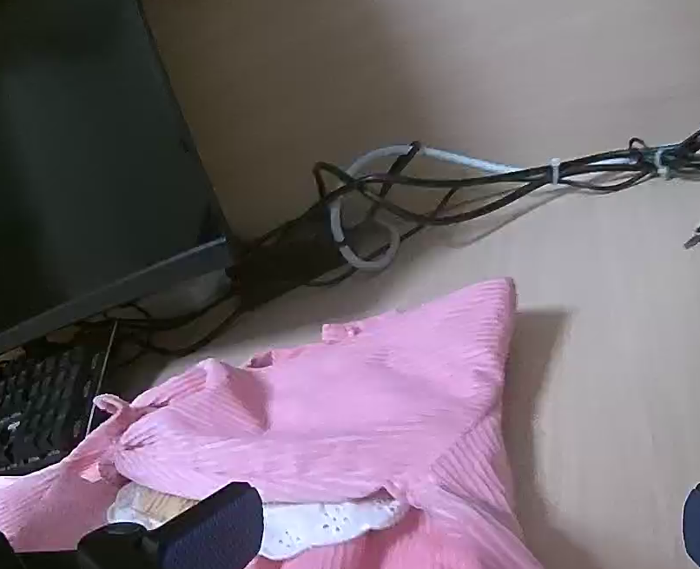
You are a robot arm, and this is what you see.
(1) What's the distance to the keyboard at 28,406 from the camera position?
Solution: Around 51.4 centimeters.
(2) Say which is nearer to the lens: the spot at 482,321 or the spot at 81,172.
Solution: The spot at 482,321.
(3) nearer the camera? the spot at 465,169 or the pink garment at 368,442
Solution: The pink garment at 368,442.
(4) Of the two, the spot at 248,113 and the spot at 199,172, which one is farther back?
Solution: The spot at 248,113.
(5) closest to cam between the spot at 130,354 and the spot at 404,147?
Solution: The spot at 404,147.
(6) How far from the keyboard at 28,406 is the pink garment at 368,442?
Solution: Around 38.8 centimeters.
